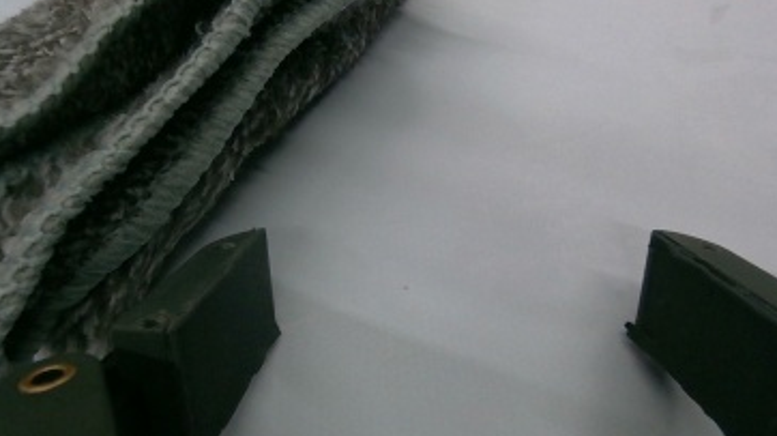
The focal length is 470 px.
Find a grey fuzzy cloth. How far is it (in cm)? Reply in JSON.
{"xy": [151, 71], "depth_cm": 8.4}
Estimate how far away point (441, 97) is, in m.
0.132
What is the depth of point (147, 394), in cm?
5.9
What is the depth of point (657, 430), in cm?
9.3
